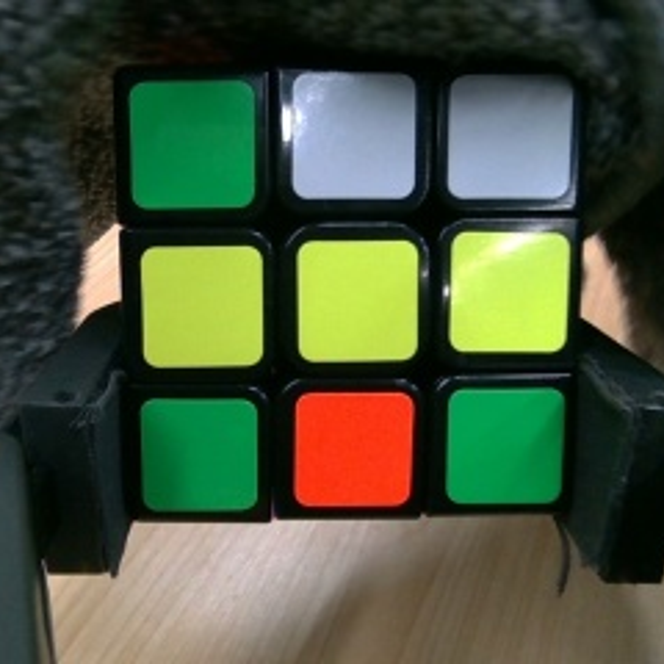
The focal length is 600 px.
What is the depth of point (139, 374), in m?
0.086
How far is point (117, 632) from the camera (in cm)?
17.5
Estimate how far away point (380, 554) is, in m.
0.187
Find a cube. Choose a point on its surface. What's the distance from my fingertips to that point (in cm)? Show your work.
Where the fingertips would meet: pixel (321, 342), depth ≈ 11.2 cm
Cube: pixel (347, 446), depth ≈ 8.7 cm
Forward = object depth - fingertip depth = 8.7 - 11.2 = -2.5 cm
Right of the fingertips ≈ 0.2 cm
Down from the fingertips ≈ 1.5 cm
Total distance = sqrt(forward^2 + right^2 + down^2) = sqrt((-2.5)^2 + 0.2^2 + 1.5^2) = 2.9 cm
